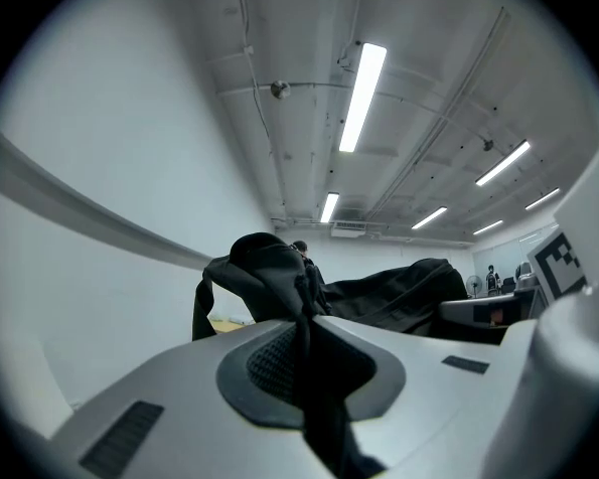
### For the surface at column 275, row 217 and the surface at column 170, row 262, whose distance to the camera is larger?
The surface at column 275, row 217

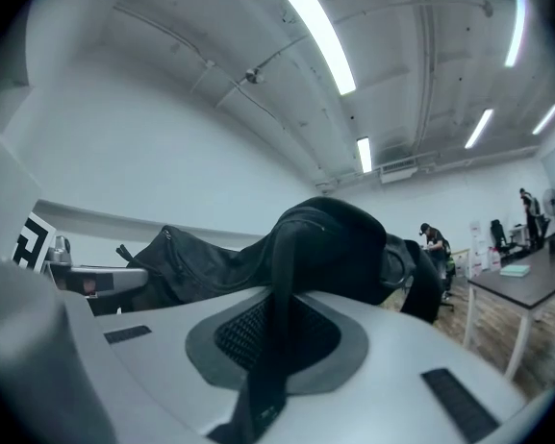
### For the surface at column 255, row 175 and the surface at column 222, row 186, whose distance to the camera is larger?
The surface at column 255, row 175

